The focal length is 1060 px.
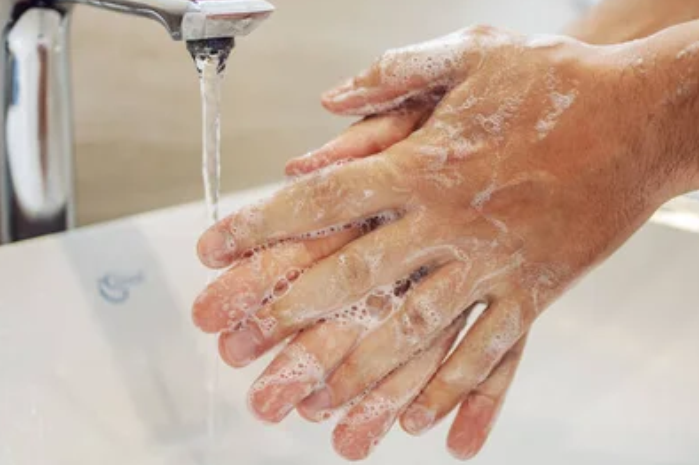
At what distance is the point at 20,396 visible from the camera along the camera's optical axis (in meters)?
0.59

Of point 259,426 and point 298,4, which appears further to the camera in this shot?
point 298,4

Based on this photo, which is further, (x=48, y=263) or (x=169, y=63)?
(x=169, y=63)

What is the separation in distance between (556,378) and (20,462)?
0.34 metres

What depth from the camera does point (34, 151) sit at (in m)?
0.63

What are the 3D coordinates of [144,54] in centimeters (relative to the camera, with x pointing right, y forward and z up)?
(-15, 78, 13)

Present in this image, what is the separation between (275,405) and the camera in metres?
0.53

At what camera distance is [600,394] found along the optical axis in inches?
27.4

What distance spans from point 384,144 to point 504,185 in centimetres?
9

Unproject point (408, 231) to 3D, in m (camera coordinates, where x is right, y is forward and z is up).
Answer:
(0.03, 0.52, 0.00)

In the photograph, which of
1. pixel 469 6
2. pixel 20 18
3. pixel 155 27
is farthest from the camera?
pixel 469 6

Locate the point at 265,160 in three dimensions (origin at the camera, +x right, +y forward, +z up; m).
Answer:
(-0.07, 0.89, 0.06)

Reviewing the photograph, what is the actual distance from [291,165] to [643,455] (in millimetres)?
287

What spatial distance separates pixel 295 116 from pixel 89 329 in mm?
323

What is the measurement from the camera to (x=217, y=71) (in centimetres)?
53

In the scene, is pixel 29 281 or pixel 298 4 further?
pixel 298 4

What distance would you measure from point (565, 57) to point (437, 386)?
0.59 feet

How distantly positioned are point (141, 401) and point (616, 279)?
328mm

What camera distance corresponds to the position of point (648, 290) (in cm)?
72

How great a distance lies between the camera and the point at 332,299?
0.52 meters

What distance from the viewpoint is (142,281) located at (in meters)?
0.66

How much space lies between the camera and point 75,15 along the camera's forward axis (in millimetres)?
746

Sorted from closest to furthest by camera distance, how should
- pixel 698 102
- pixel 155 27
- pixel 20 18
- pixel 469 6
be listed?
1. pixel 698 102
2. pixel 20 18
3. pixel 155 27
4. pixel 469 6
